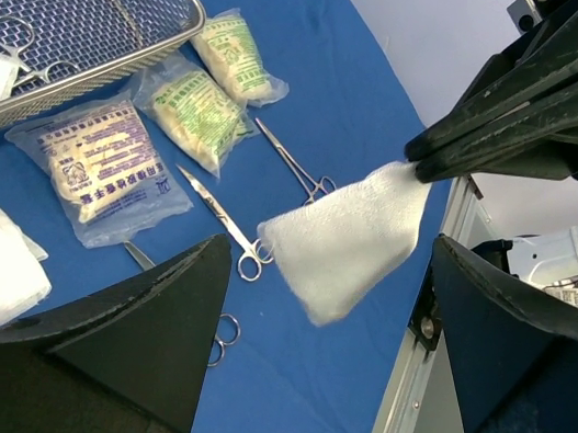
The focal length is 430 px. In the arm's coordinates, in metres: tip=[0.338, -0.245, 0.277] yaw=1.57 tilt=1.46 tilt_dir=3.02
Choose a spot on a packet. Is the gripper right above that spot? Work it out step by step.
Packet: at (225, 46)
Spot straight below the gripper: (332, 244)
Gap right in the image ≈ 0.040 m (as if seen from straight overhead; perspective puts the point's pixel left of the landing spot)
Gap up in the image ≈ 0.298 m
Image right, in the arm's axes = (cos(yaw), sin(yaw)) = (cos(1.57), sin(1.57)) = (0.001, 1.000)
Image up, in the arm's axes = (-sin(yaw), cos(yaw)) = (-1.000, 0.001)
Move = gap right * image right + gap up * image up = 0.040 * (0.001, 1.000) + 0.298 * (-1.000, 0.001) = (-0.298, 0.040) m
Target = tip + move = (0.338, -0.245) + (-0.298, 0.040) = (0.040, -0.205) m
Length of the move = sqrt((-0.298)^2 + 0.040^2) = 0.301 m
Lined up (within 0.02 m)? 0.301 >= 0.02, so no
